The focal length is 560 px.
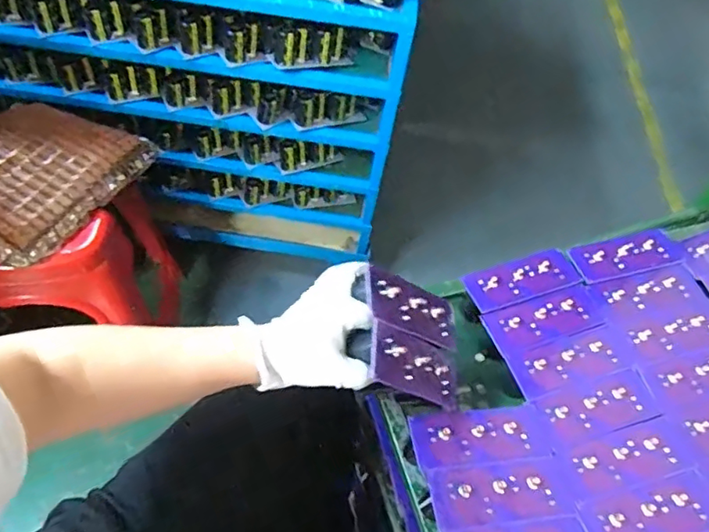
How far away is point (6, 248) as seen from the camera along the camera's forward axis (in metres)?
0.825

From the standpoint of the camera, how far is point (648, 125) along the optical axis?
1917 millimetres

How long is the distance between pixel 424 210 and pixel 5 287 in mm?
1013

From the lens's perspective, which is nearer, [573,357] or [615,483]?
[615,483]

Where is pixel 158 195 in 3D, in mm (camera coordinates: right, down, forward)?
(-425, -153, 1191)

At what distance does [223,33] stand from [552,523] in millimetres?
817

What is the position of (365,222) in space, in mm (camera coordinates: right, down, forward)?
(22, -93, 1207)

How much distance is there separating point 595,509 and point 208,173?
93.1 cm

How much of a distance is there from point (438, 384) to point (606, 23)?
2.144 meters

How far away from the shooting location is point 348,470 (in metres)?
0.663

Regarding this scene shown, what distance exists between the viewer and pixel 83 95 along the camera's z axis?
1008 mm

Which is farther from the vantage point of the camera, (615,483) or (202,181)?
(202,181)

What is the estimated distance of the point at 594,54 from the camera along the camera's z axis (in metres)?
2.172

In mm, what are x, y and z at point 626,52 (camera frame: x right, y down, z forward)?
(1040, -821, 2219)

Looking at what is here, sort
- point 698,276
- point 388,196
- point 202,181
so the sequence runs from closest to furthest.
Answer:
point 698,276 < point 202,181 < point 388,196

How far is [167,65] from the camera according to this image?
0.924 metres

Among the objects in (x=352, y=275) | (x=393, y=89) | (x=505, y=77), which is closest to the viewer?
(x=352, y=275)

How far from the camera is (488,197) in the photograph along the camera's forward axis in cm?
159.6

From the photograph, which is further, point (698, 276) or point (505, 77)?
point (505, 77)

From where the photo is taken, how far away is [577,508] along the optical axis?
0.547m

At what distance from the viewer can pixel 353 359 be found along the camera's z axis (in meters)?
0.501

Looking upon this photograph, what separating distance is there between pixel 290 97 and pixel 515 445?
2.273 ft

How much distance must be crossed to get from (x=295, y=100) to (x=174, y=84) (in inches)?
8.39
